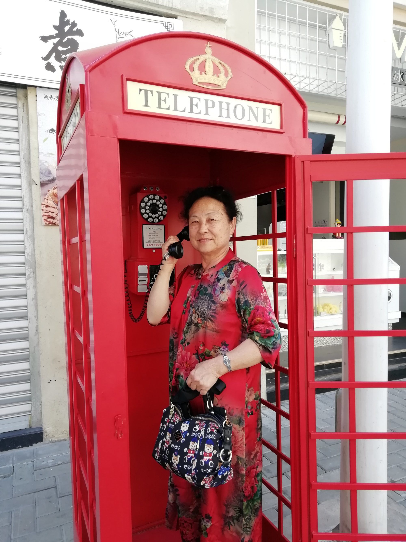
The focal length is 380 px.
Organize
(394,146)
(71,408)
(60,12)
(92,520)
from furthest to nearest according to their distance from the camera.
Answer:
(394,146) → (60,12) → (71,408) → (92,520)

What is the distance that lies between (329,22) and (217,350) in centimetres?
572

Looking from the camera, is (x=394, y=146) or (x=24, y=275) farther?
(x=394, y=146)

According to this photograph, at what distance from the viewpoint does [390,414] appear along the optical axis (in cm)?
472

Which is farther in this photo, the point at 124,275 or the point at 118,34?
the point at 118,34

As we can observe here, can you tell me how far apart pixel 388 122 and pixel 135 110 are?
1.58m

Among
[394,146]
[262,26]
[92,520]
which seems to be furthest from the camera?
[394,146]

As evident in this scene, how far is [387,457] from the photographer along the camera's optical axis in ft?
12.6

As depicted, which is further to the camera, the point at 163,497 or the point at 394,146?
the point at 394,146

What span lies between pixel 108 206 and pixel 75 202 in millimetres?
749

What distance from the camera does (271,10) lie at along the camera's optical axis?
5.26 metres

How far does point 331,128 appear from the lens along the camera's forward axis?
5.98 metres

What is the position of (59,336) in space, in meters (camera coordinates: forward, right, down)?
(4.18, -1.57, 0.72)

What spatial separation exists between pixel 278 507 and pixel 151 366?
121 cm

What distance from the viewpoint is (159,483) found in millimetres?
2729

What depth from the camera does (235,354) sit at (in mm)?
1811

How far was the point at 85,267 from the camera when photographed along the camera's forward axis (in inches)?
71.5

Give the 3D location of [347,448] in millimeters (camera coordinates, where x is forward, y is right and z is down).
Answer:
(2381, 901, 1104)

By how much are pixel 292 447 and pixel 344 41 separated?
5.88 m

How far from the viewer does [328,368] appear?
5742mm

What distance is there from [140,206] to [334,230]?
123 cm

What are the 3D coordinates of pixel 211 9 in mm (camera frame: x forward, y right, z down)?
(4359, 98, -2983)

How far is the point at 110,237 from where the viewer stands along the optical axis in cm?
151
